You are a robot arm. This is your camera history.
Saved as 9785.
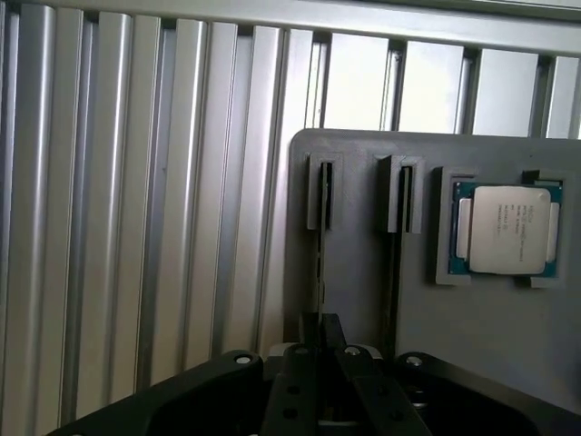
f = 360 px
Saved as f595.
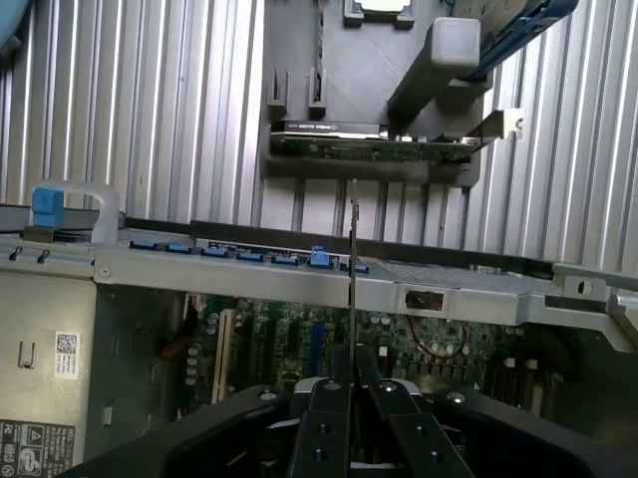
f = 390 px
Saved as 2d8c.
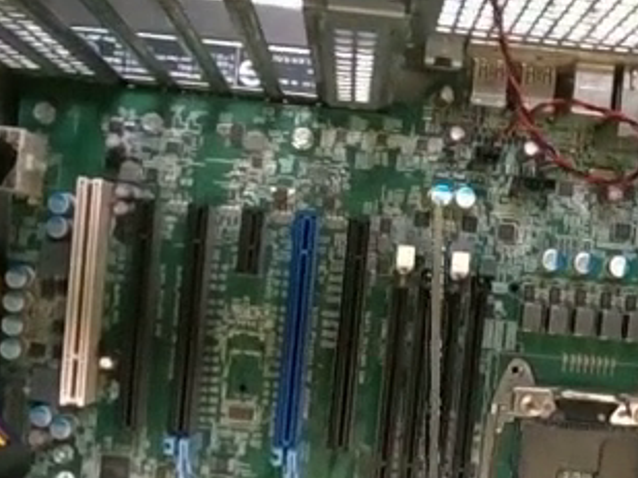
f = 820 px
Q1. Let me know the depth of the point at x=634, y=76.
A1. 291 millimeters.

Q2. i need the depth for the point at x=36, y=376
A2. 321 millimeters.

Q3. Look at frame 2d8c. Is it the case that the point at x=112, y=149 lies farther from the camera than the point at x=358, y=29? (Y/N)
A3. Y.

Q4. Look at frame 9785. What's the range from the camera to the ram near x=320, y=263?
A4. 182 millimeters.

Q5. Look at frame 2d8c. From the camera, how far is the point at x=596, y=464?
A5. 315 millimeters.

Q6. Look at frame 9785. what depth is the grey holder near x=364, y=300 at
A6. 185 millimeters.

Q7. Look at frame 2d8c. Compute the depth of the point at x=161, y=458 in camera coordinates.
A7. 323 millimeters.

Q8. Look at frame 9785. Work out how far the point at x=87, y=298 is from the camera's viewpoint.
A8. 190 millimeters.

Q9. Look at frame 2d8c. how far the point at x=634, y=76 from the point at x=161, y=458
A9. 230 millimeters.

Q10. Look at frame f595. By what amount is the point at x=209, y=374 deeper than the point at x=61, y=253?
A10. 159 millimeters.

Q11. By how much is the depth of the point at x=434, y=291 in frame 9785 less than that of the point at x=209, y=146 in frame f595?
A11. 183 millimeters.

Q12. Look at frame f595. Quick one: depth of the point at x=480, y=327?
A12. 365 millimeters.

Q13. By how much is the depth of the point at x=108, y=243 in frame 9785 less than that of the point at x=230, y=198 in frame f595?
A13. 181 millimeters.

